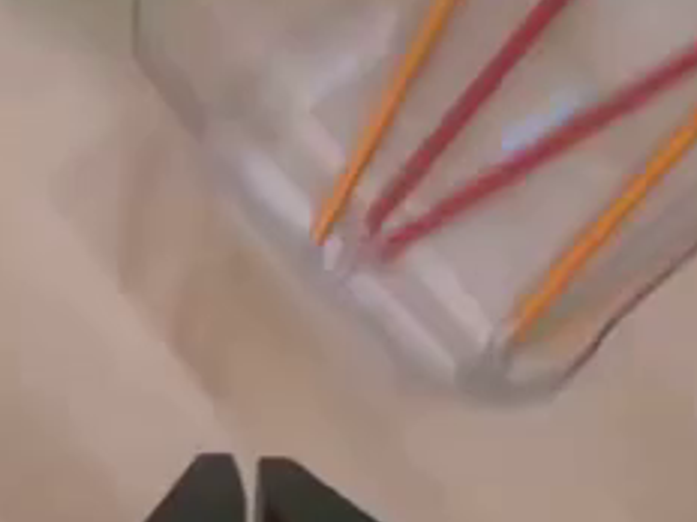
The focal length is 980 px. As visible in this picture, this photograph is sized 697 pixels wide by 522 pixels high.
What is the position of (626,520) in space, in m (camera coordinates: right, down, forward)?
(0.096, 0.093, 0.363)

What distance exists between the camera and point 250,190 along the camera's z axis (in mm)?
379

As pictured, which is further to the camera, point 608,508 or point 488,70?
point 488,70

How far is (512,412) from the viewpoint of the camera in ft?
1.207

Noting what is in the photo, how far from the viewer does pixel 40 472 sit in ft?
1.133

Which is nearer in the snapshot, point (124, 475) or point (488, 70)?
point (124, 475)

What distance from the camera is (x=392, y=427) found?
0.362 m

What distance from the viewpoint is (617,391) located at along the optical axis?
37.3 cm

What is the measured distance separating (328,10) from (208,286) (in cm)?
12.0

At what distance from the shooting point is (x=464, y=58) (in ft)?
1.308

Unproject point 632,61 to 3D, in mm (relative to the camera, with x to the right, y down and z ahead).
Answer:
(104, -74, 404)

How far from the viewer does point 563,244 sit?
0.385 metres

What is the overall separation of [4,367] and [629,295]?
0.765 ft

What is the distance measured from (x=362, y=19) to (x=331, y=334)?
12.5cm

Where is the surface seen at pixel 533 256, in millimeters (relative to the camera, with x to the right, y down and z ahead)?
(66, -1, 383)

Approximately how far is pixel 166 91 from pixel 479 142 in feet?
0.398

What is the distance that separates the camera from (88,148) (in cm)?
37.7

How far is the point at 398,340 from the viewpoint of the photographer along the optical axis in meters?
0.370

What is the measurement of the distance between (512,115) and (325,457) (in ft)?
0.486

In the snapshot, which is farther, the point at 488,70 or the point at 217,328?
the point at 488,70

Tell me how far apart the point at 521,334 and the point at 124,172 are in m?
0.161
